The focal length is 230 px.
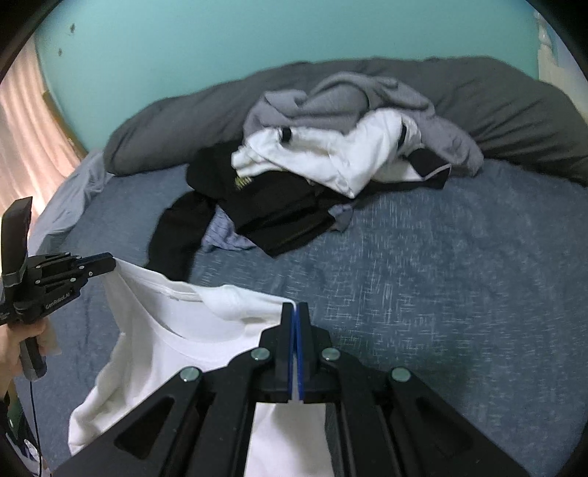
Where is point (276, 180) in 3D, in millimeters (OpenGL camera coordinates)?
(-25, 108, -330)

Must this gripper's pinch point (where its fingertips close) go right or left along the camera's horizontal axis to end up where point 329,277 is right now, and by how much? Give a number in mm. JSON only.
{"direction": "right", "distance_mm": 44}

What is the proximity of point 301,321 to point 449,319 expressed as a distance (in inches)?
7.86

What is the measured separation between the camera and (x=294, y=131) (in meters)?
0.302

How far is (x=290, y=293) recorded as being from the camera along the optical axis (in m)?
0.278

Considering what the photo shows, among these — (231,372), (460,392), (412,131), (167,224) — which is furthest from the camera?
(167,224)

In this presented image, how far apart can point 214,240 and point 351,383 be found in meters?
0.328

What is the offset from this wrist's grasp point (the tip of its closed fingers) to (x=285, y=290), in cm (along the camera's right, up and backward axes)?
(-1.2, -1.2, -15.2)

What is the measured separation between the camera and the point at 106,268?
20.6 cm

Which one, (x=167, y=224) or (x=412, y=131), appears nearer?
(x=412, y=131)

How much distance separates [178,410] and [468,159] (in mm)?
487

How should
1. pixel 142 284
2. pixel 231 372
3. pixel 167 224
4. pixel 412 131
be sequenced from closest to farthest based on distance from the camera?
pixel 231 372
pixel 142 284
pixel 412 131
pixel 167 224

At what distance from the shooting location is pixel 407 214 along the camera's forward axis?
0.310 metres

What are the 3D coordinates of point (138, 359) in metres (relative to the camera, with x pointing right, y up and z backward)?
(-0.224, -0.155, -0.241)

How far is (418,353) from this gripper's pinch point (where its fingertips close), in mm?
159

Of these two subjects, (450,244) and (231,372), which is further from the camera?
(450,244)

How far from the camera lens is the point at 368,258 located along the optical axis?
0.282 meters

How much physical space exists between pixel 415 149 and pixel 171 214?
47.7 centimetres

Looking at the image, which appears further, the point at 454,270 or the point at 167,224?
the point at 167,224

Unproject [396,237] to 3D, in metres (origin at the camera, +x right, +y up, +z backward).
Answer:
(0.142, 0.021, -0.290)

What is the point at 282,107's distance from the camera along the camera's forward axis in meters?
0.328

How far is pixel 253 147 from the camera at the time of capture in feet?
1.100

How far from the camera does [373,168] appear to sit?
29.8 cm

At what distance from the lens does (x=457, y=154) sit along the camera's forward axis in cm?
29.8

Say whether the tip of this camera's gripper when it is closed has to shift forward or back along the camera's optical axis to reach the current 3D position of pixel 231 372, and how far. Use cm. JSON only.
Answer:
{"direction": "back", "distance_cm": 5.9}

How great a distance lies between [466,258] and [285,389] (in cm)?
29.2

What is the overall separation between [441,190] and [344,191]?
7.40 inches
